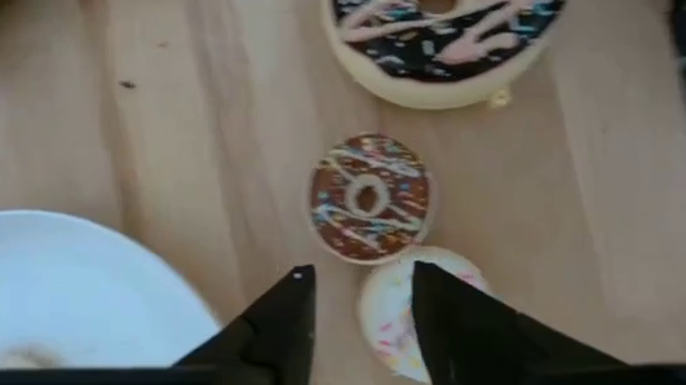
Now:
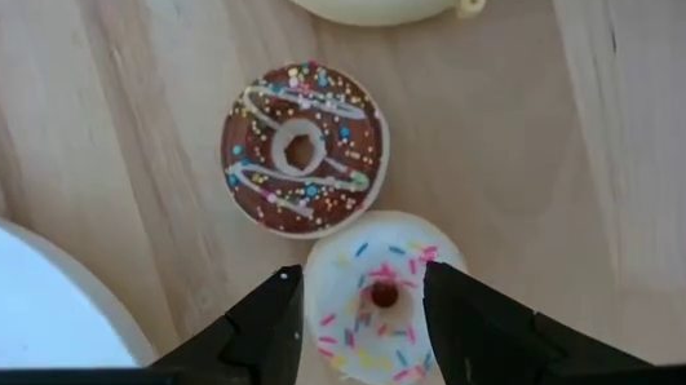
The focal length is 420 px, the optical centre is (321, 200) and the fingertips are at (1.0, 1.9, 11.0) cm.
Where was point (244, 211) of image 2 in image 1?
[324, 241]
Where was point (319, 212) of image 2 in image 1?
[383, 245]
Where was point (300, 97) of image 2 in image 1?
[372, 159]
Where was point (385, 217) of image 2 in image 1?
[429, 251]
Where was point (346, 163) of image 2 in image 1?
[405, 209]
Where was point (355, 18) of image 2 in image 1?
[415, 104]
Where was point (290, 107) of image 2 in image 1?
[363, 166]
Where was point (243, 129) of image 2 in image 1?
[328, 180]
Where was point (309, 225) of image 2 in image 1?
[373, 254]
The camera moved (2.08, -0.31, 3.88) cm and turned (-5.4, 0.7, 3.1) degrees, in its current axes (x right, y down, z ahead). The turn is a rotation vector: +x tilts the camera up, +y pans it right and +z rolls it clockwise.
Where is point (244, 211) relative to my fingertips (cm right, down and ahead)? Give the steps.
Match in image 1: (324, 241)
Lens distortion: small
Corrected for the turn = (324, 241) rotated by (5.4, -0.7, -3.1) degrees = (320, 201)
Shift in x = 320 - 244 = 76 px
Pixels from centre = 320 - 321 = -1 px
Depth = (focal length × move right - pixels from centre × move ahead) / shift = (420 × 2.08 - (-1) × 3.88) / 76 = (873.6 - (-3.88)) / 76 = 877.48 / 76 = 11.5 cm
Right of the camera = (x - centre x) × depth / focal length = (244 - 321) × 11.5 / 420 = -2.1 cm
Down from the camera = (y - centre y) × depth / focal length = (211 - 200) × 11.5 / 420 = 0.3 cm
From the fingertips = (right, down, depth) - fingertips = (-2.1, 0.3, 11.5) - (1.0, 1.9, 11.0) = (-3.1, -1.6, 0.5) cm
Is that point where the fingertips would close? maybe
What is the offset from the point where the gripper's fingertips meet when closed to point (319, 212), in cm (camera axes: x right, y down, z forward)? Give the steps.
Match in image 1: (383, 245)
Lens distortion: small
Corrected for the turn = (383, 245) rotated by (5.4, -0.7, -3.1) degrees = (379, 202)
Shift in x = 379 - 319 = 60 px
Pixels from centre = 379 - 321 = 58 px
Depth = (focal length × move right - pixels from centre × move ahead) / shift = (420 × 2.08 - 58 × 3.88) / 60 = (873.6 - 225.04) / 60 = 648.56 / 60 = 10.8 cm
Right of the camera = (x - centre x) × depth / focal length = (319 - 321) × 10.8 / 420 = -0.1 cm
Down from the camera = (y - centre y) × depth / focal length = (212 - 200) × 10.8 / 420 = 0.3 cm
From the fingertips = (right, down, depth) - fingertips = (-0.1, 0.3, 10.8) - (1.0, 1.9, 11.0) = (-1.1, -1.6, -0.2) cm
Is that point where the fingertips would close? maybe
